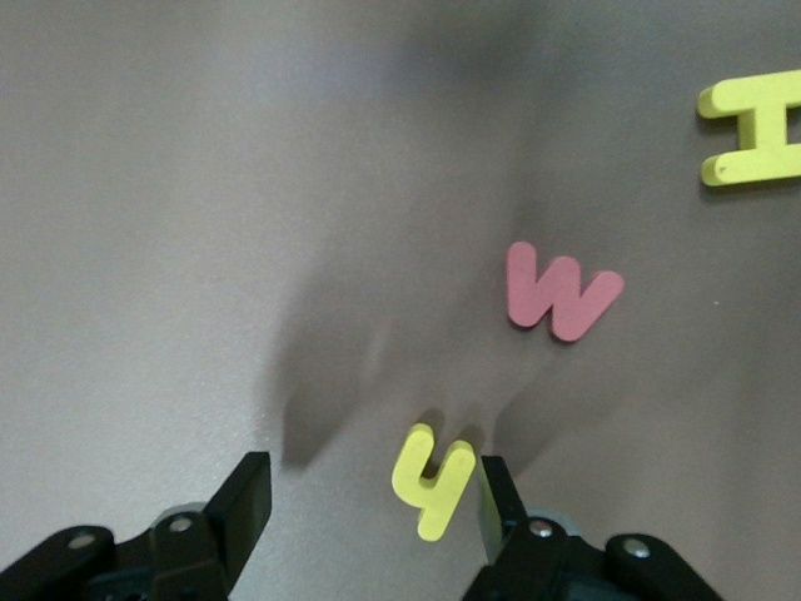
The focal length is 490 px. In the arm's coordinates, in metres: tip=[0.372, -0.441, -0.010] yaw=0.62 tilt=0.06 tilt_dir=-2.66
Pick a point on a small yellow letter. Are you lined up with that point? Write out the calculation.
Small yellow letter: at (438, 493)
Going straight down, the gripper lands at: (373, 489)
Offset right in the picture ≈ 0.022 m
Offset up in the picture ≈ 0.003 m
Picture right, in the arm's axes = (cos(yaw), sin(yaw)) = (cos(0.62), sin(0.62)) = (0.814, 0.581)
Picture up, in the arm's axes = (-sin(yaw), cos(yaw)) = (-0.581, 0.814)
Move = offset right × picture right + offset up × picture up = 0.022 × (0.814, 0.581) + 0.003 × (-0.581, 0.814) = (0.016, 0.015) m
New position = tip + move = (0.372, -0.441) + (0.016, 0.015) = (0.388, -0.426) m
Length of the move = √(0.016² + 0.015²) = 0.022 m
Lined up (within 0.02 m)? 0.022 ≥ 0.02, so no
